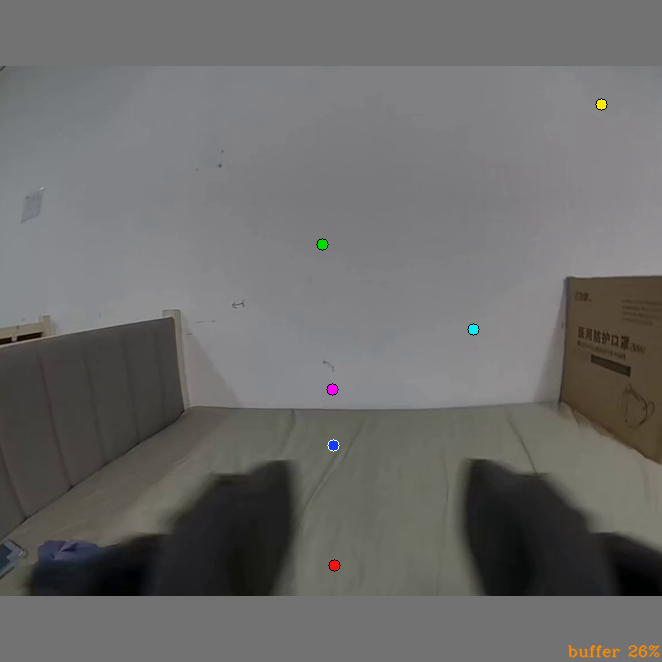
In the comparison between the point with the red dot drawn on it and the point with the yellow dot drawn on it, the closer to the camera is the point with the red dot drawn on it.
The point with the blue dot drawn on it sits 34.1 inches from the camera.
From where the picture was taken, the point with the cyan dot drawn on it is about 42.8 inches away.
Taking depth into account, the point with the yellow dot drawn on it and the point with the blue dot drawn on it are 70.4 inches apart.
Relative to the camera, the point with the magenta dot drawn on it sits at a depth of 46.1 inches.
